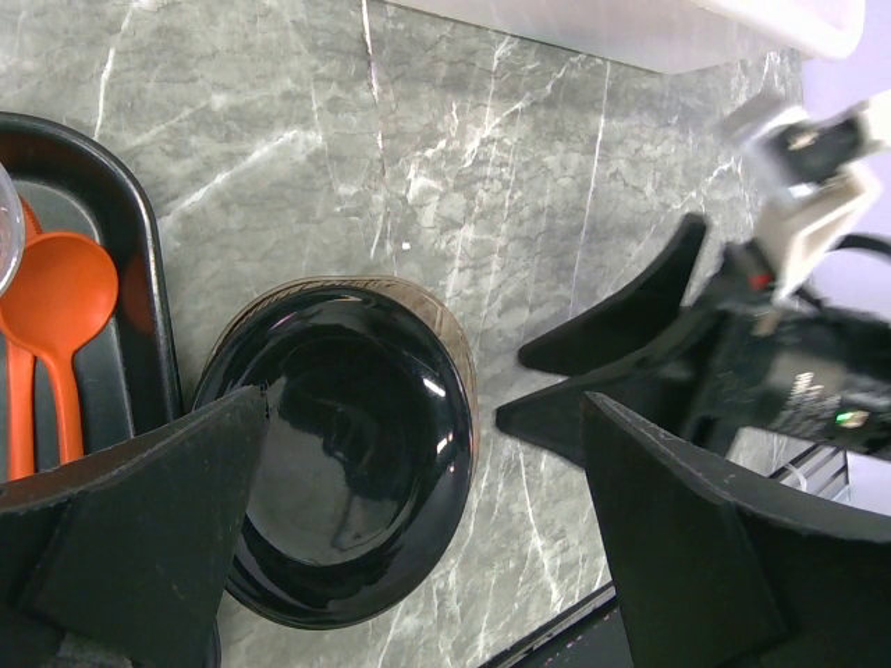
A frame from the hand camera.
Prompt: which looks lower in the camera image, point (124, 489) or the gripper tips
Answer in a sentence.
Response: Point (124, 489) is lower in the camera image.

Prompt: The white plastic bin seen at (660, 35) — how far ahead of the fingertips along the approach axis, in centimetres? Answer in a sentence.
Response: The forward distance from the fingertips along the gripper's axis to the white plastic bin seen at (660, 35) is 28.6 cm.

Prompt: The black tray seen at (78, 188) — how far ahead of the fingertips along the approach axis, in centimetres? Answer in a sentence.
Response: The forward distance from the fingertips along the gripper's axis to the black tray seen at (78, 188) is 8.7 cm.

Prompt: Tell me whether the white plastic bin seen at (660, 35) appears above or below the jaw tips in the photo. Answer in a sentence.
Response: The white plastic bin seen at (660, 35) appears above the jaw tips in the photo.

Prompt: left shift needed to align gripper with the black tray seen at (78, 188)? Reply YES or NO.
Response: YES

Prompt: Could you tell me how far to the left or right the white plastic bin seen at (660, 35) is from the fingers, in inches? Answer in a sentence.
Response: The lateral move that lines the hand up with the white plastic bin seen at (660, 35) is 5.5 in right.

